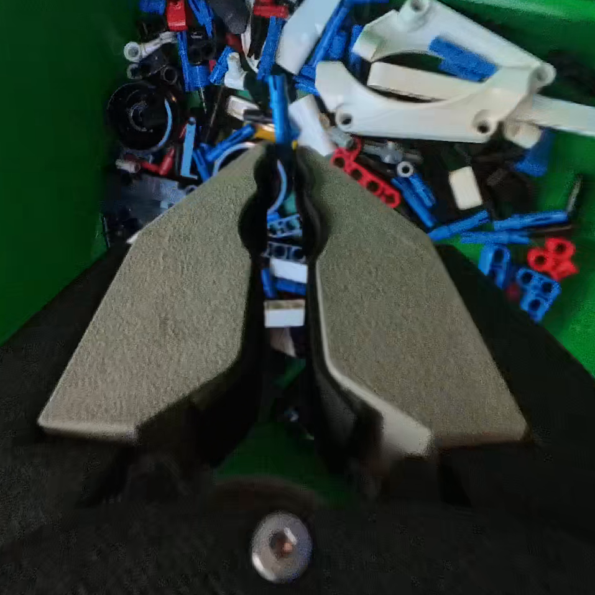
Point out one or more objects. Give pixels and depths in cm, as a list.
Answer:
- thin blue pin (277, 104): 14.7 cm

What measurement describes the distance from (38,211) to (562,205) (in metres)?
0.201

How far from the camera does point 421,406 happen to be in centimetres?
7.2

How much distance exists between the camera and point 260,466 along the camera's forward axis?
21.2 cm

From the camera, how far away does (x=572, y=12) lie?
0.398 ft

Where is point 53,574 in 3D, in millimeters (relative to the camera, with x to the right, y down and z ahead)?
(-23, 25, 54)

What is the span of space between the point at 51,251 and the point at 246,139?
0.318 ft

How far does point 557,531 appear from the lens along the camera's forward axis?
6.2 cm

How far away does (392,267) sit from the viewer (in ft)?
0.298

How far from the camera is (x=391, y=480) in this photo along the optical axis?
2.53 inches

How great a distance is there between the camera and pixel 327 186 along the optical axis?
0.110 m

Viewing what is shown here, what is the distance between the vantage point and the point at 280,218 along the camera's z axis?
0.674 feet

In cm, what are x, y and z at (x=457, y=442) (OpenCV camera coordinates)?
(2.0, 1.7, 6.9)
